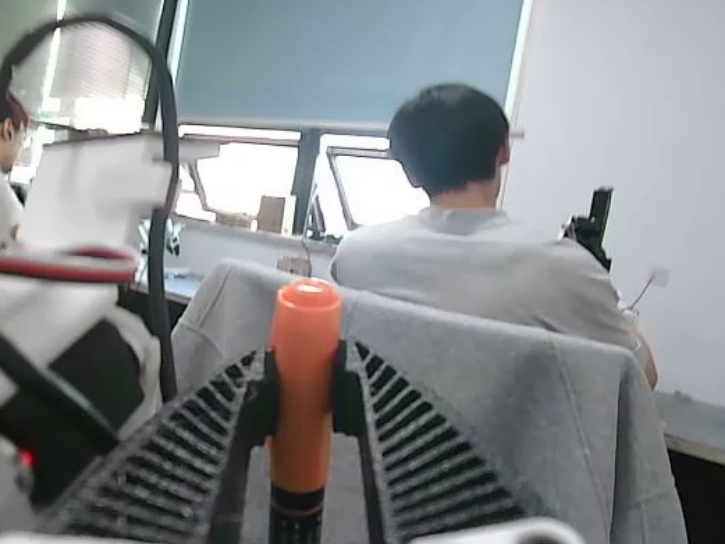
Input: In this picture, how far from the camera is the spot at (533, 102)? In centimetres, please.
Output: That's 239.1 centimetres.
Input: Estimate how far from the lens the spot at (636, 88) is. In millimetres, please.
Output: It's roughly 2199 millimetres from the lens.
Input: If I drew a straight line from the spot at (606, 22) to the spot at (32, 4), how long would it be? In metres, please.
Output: My estimate is 2.690 metres.
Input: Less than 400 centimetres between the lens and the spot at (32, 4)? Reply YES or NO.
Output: YES
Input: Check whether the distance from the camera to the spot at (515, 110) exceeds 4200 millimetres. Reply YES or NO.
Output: NO
